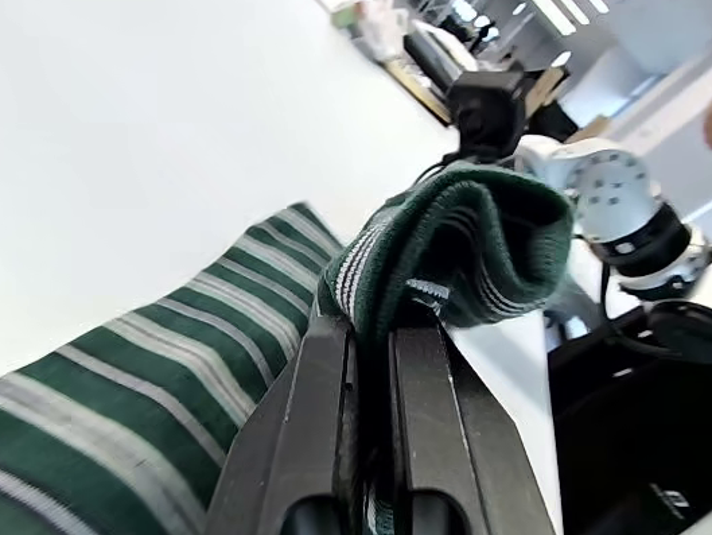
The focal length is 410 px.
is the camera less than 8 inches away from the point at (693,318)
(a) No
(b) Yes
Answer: (a)
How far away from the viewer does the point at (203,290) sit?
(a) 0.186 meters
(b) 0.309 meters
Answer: (a)
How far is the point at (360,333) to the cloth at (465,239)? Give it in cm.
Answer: 2.8 centimeters
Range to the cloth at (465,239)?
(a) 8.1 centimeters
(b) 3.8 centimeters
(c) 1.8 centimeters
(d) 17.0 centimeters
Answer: (a)
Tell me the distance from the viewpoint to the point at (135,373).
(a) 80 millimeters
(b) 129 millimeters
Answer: (b)
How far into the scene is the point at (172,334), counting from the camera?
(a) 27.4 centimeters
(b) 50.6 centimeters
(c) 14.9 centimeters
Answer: (c)
